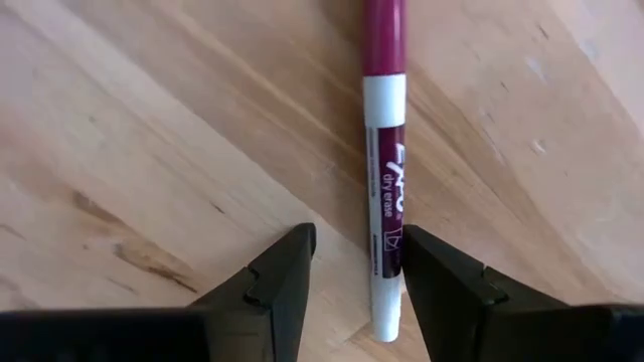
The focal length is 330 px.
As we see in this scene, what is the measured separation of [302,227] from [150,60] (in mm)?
59

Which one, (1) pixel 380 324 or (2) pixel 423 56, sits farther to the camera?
(1) pixel 380 324

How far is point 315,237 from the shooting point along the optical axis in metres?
0.10

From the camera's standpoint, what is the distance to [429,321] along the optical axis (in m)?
0.08

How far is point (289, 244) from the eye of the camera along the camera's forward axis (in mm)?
88

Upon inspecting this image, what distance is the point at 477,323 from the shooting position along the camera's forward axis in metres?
0.06

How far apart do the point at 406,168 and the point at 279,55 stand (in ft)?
0.15

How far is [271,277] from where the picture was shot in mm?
70

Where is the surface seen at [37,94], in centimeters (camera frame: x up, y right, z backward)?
(2.2, -7.3, -8.2)

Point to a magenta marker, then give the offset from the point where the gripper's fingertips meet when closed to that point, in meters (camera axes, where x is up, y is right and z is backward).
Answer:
[382,151], offset (0.026, 0.003, 0.026)

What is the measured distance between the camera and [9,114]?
0.08 meters

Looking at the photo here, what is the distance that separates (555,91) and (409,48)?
0.04 m

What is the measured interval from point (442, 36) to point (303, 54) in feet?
0.11

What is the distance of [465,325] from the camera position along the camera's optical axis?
66 mm

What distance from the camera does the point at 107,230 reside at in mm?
96

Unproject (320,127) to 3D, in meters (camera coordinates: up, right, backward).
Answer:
(0.015, -0.002, -0.088)

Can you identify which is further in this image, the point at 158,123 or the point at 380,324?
the point at 380,324
